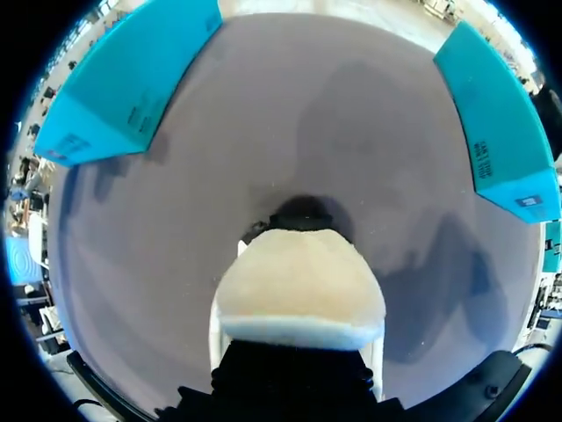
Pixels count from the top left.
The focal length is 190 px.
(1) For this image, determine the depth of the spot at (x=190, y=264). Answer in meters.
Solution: 0.146 meters.
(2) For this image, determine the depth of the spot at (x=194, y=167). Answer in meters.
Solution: 0.154 meters.
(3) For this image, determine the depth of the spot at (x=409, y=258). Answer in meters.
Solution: 0.149 meters.
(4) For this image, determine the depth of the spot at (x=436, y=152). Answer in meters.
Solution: 0.160 meters.
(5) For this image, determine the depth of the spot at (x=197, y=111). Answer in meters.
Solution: 0.160 meters.
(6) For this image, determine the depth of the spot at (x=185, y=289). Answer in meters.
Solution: 0.144 meters.
